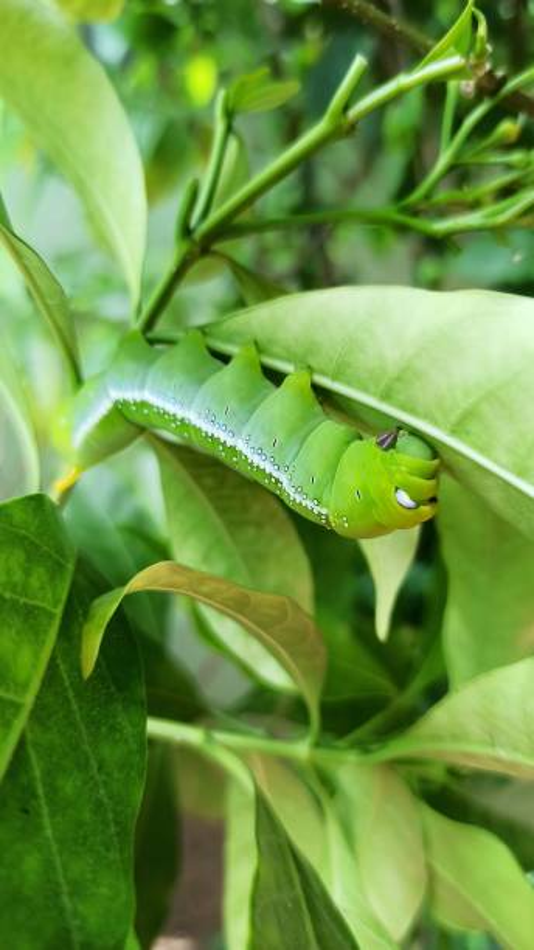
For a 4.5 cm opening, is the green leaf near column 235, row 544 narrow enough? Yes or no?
Yes.
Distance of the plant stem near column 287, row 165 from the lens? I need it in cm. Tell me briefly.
24.6 cm, roughly.
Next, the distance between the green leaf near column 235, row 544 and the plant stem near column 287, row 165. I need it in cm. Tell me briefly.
They're about 7.8 cm apart.
